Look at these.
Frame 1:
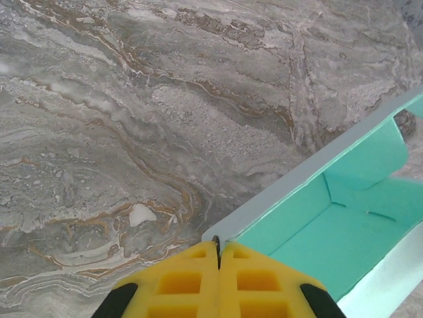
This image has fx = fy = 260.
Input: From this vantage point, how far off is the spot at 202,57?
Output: About 297 millimeters.
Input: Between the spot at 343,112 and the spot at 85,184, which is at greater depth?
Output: The spot at 343,112.
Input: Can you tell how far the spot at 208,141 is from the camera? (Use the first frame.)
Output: About 263 millimeters.
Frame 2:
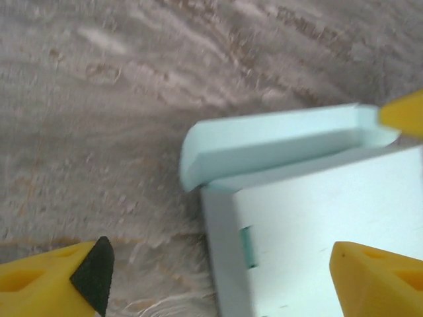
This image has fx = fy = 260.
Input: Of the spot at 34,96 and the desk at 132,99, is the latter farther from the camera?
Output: Yes.
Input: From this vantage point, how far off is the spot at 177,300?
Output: About 156 millimeters.
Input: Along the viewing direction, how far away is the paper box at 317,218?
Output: About 144 millimeters.
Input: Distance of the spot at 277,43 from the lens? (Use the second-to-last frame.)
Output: About 352 millimeters.
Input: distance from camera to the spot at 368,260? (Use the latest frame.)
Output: About 73 millimeters.
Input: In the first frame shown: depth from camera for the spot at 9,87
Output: About 213 millimeters.
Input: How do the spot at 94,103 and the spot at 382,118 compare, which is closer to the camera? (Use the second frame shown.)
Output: The spot at 94,103.
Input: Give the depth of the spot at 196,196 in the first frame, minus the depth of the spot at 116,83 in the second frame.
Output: 61 millimeters.
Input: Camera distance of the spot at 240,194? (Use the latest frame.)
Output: About 128 millimeters.
